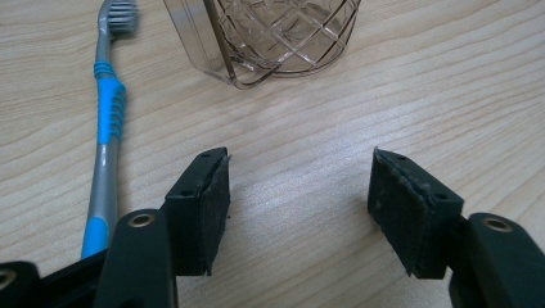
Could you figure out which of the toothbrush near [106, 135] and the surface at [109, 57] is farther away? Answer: The surface at [109, 57]
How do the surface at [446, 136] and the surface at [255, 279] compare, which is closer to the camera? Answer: The surface at [255, 279]
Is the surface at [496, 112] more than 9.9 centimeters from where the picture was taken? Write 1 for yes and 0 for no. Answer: 1
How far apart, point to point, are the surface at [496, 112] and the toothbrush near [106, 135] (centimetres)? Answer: 17 centimeters
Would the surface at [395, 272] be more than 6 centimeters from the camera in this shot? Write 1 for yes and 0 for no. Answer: 1
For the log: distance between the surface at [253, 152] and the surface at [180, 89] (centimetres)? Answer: 5 centimeters
